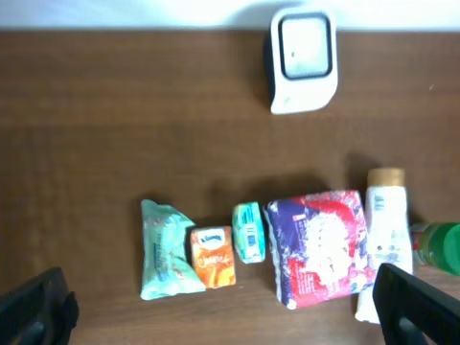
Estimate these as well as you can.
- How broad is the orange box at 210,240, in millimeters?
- About 53 mm, judging by the image.
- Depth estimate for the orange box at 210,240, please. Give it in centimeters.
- It's about 41.1 cm away.
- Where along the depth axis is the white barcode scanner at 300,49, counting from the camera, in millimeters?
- Somewhere near 411 mm.
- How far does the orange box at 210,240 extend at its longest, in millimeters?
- It measures roughly 77 mm.
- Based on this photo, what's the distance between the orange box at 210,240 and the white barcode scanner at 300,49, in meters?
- approx 0.279 m
